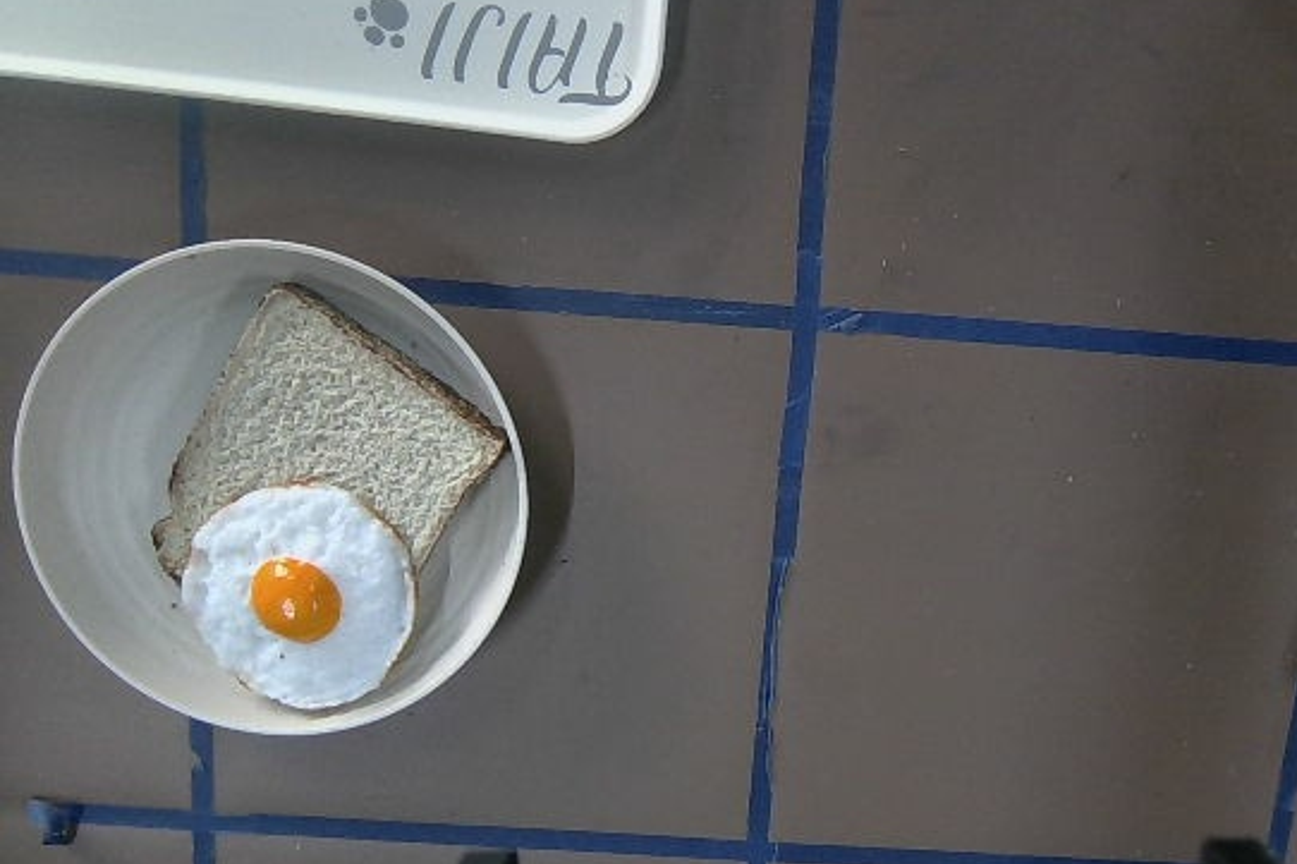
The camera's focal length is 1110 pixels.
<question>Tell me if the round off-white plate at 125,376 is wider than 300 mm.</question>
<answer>no</answer>
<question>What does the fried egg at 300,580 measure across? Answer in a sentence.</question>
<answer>The true width of the fried egg at 300,580 is 91 mm.</answer>
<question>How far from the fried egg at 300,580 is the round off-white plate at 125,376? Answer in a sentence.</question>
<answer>Measured in 3D, the distance from the round off-white plate at 125,376 to the fried egg at 300,580 is 107 mm.</answer>
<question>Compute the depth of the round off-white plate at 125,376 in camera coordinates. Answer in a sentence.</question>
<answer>Looking through the camera, the round off-white plate at 125,376 is about 441 mm away.</answer>
